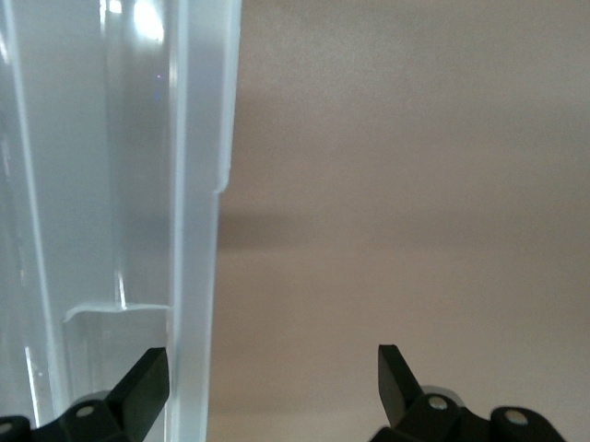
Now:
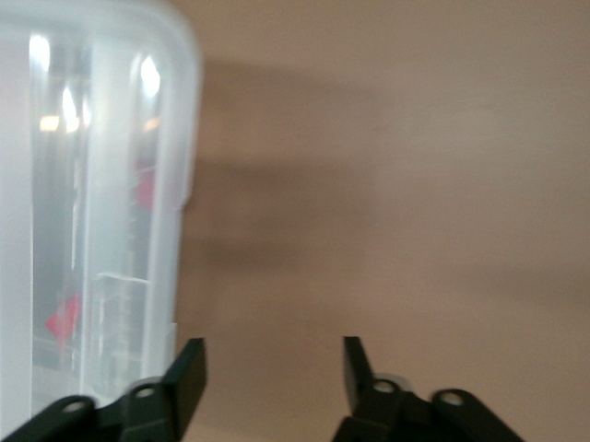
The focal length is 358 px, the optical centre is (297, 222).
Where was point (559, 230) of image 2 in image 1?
[383, 159]
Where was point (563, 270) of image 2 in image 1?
[391, 203]
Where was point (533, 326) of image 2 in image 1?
[364, 266]
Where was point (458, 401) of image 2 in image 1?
on the gripper
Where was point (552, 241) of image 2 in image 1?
[378, 173]
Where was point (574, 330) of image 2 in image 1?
[404, 265]
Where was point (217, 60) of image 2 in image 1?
out of view
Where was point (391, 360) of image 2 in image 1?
[218, 322]
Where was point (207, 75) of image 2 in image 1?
out of view
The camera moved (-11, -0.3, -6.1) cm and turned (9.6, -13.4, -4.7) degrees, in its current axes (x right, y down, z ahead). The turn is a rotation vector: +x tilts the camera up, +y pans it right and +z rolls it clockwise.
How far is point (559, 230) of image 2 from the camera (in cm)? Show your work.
Same point in image 1: (383, 159)
Lens distortion: small
With the camera's turn undone = (383, 159) rotated by (-9.6, 13.4, 4.7) degrees = (480, 228)
Disparity in x = 480 - 559 = -79 px
Pixels from centre = 480 - 297 = 183 px
Depth = (focal length · move right - pixels from centre · move ahead) / disparity = (358 · (-11) - 183 · (-6.1)) / (-79) = (-3938 - (-1116.3)) / (-79) = -2821.7 / (-79) = 35.7 cm
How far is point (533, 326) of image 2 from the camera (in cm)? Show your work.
Same point in image 1: (364, 266)
Lens distortion: small
With the camera's turn undone = (364, 266) rotated by (-9.6, 13.4, 4.7) degrees = (454, 345)
Disparity in x = 454 - 533 = -79 px
Pixels from centre = 454 - 297 = 157 px
Depth = (focal length · move right - pixels from centre · move ahead) / disparity = (358 · (-11) - 157 · (-6.1)) / (-79) = (-3938 - (-957.7)) / (-79) = -2980.3 / (-79) = 37.7 cm
